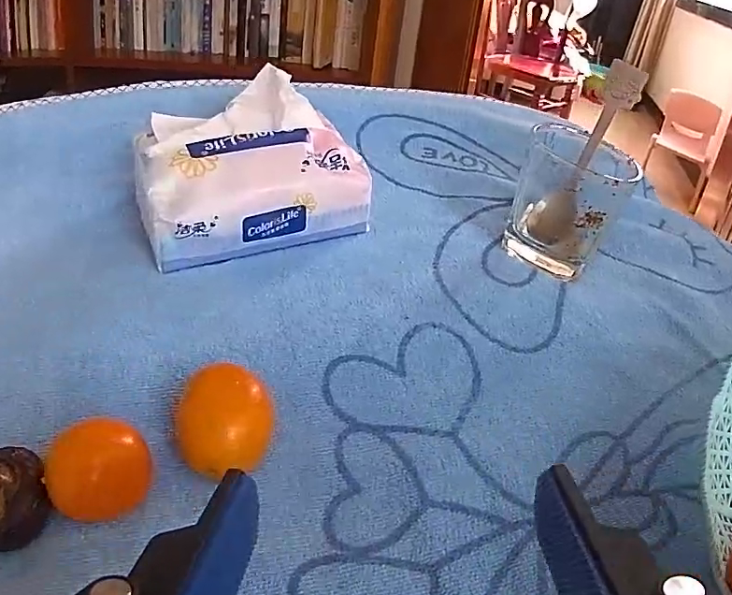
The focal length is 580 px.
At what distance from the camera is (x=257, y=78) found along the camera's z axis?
357 mm

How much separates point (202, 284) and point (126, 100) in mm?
209

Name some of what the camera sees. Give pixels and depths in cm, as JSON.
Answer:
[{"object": "dark wrinkled fruit", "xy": [3, 498], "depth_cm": 16.3}]

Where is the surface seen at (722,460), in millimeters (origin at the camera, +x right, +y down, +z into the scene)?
(149, 67, 201)

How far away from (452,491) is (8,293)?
0.244 meters

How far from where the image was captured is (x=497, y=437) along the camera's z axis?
23.5 centimetres

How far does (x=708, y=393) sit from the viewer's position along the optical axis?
0.264 meters

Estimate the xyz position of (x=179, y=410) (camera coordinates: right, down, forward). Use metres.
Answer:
(-0.069, 0.041, 0.202)

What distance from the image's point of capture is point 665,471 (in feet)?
0.744

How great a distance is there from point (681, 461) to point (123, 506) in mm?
237

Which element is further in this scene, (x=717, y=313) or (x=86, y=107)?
(x=86, y=107)

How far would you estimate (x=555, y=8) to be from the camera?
104.13 inches

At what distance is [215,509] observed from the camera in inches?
3.87

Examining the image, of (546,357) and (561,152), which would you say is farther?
(561,152)

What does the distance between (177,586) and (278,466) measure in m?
0.140

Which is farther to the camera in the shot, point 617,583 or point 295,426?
point 295,426

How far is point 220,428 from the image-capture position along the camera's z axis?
0.642 feet

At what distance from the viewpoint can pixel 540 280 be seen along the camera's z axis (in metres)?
0.323
